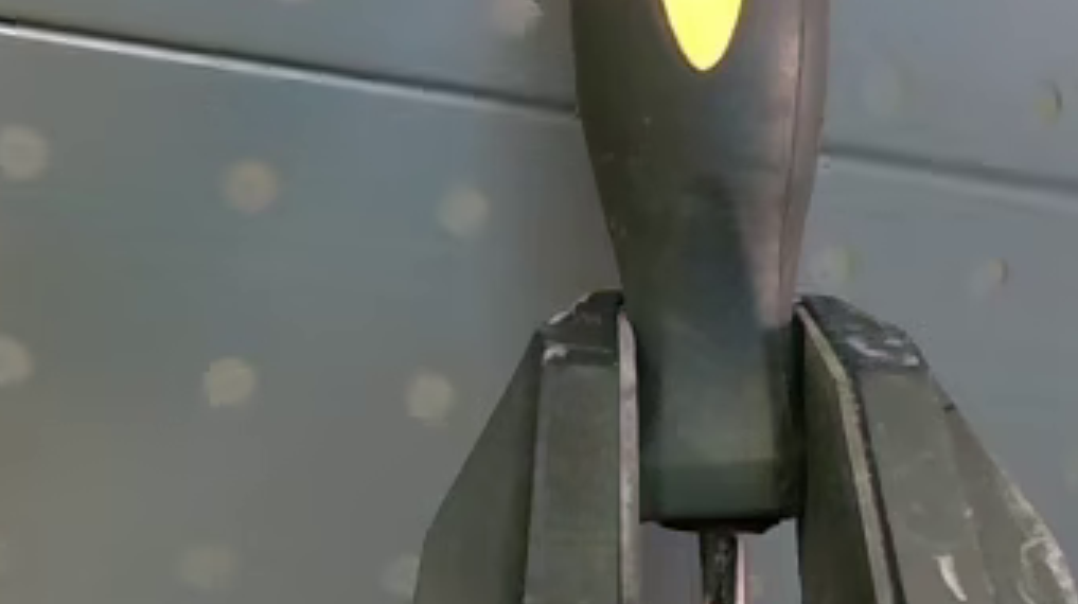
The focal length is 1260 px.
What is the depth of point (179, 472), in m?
0.15
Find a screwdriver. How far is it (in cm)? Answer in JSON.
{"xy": [697, 20], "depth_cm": 11.0}
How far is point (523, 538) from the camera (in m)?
0.09
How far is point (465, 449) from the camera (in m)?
0.16
